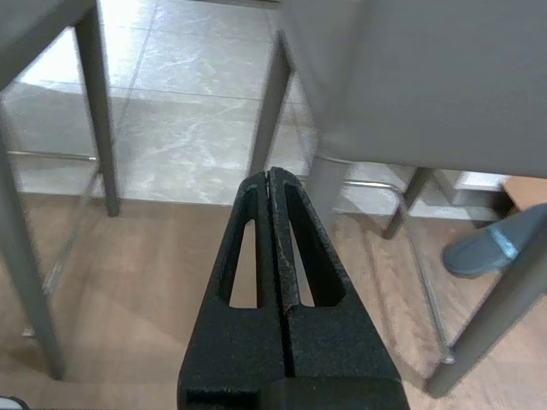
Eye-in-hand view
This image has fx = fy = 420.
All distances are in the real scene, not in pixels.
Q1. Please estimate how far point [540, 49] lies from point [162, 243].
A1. They're about 821 mm apart.

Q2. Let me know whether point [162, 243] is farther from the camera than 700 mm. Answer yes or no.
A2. yes

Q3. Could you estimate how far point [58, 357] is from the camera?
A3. Depth: 671 mm.

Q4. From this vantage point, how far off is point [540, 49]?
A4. About 363 mm from the camera.

